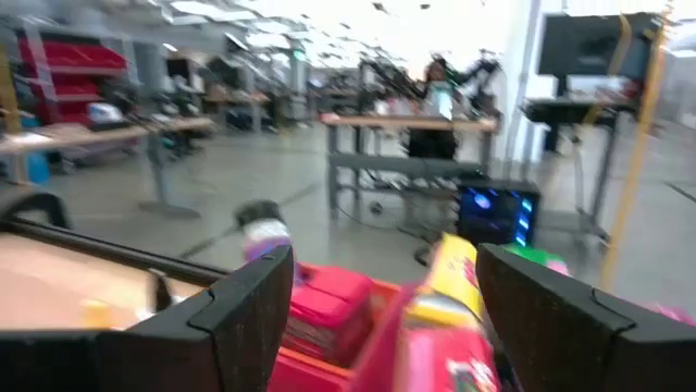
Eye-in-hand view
(1) I wonder if point (407, 218) is further away from the camera than the yellow box at (451, 284). True or false?
Solution: true
(2) I wonder if point (588, 75) is further away from the camera than point (67, 233). True or false?
Solution: true
(3) I wonder if point (23, 41) is further away from the camera than point (591, 254). True or false?
Solution: true
(4) I wonder if point (495, 256) is further away from the camera than point (40, 298). True or false?
Solution: false
(5) How far is the yellow box at (451, 284) located from point (591, 254)? Answer in centimeters.
Solution: 258
(6) Give the 3D distance separating point (23, 41) and point (588, 75). Answer in centimeters.
Solution: 509
